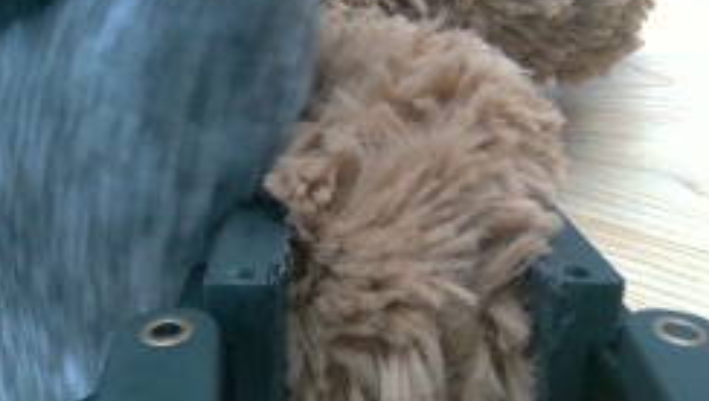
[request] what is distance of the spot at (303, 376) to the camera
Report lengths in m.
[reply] 0.081 meters.
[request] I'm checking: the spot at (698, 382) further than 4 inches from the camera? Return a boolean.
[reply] false
